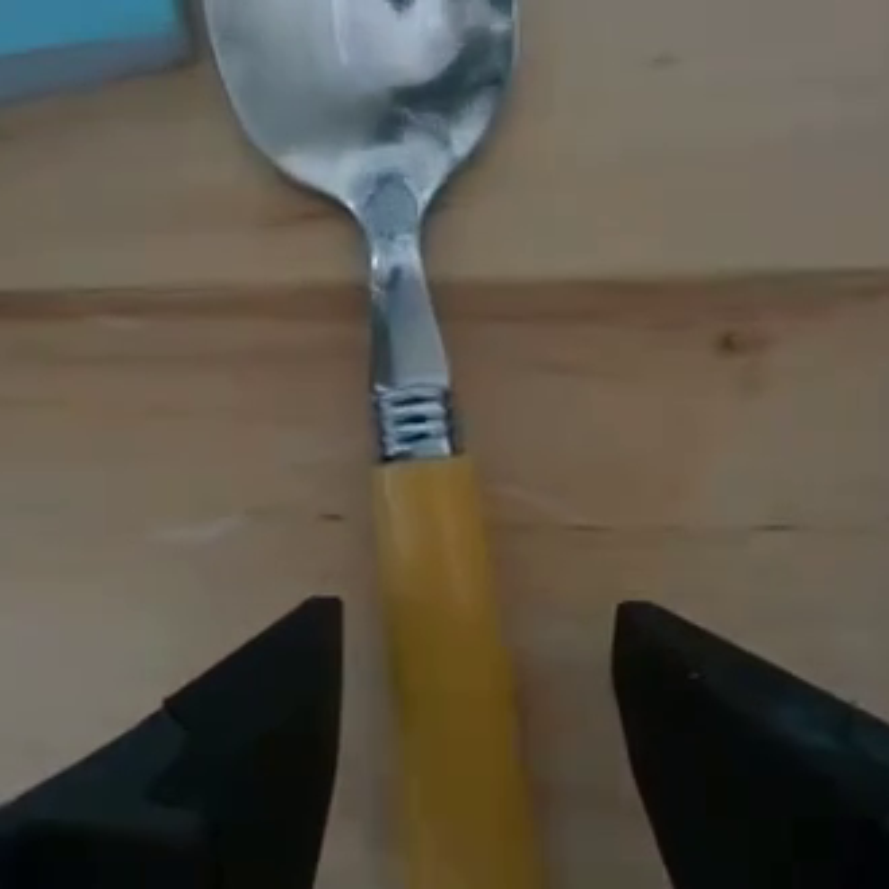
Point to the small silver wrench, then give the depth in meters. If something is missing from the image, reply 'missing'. missing
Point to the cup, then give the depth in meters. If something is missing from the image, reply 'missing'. missing
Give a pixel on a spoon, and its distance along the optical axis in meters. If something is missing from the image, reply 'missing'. (405, 321), 0.106m
